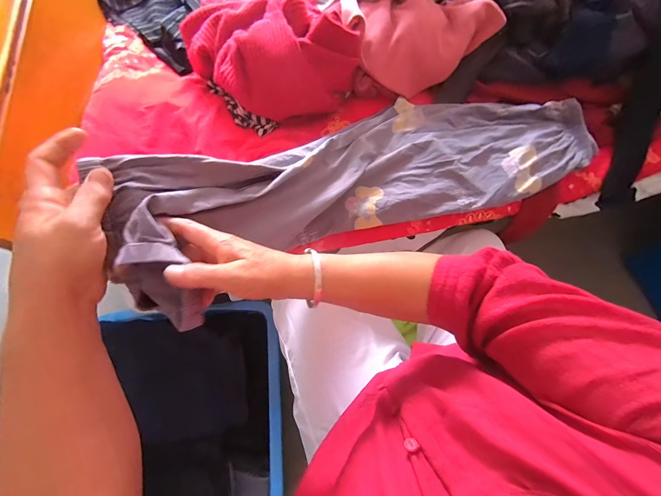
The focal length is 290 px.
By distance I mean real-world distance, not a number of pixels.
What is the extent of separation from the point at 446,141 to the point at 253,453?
2.363ft

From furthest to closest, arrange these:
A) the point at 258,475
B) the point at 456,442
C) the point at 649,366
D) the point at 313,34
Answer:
the point at 258,475 > the point at 313,34 > the point at 456,442 > the point at 649,366

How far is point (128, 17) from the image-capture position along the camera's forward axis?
70.8 centimetres

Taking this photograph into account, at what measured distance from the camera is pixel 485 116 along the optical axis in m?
0.567

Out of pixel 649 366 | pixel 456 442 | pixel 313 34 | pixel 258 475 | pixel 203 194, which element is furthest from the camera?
pixel 258 475

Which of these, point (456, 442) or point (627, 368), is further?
point (456, 442)

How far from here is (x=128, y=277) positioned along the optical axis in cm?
26.4

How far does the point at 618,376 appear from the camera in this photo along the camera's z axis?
181mm

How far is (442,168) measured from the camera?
52.5cm

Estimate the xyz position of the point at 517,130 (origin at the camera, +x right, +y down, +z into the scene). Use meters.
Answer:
(0.355, -0.223, 0.546)

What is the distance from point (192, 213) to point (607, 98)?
0.797m

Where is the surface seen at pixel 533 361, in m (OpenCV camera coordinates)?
(0.161, 0.090, 0.227)

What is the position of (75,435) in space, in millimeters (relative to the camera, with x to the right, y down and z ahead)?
(-188, 138, 211)

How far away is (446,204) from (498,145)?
0.150 meters

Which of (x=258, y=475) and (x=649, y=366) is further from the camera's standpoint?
(x=258, y=475)

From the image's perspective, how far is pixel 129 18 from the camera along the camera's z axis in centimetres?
71.1

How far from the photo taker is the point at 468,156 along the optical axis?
1.741ft

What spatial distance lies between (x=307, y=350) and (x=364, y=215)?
25.8 cm

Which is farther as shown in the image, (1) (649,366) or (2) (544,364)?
(2) (544,364)

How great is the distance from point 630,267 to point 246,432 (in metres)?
1.263

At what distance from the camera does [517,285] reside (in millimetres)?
256

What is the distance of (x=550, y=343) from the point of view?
8.65 inches

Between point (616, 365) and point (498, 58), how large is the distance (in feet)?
2.010
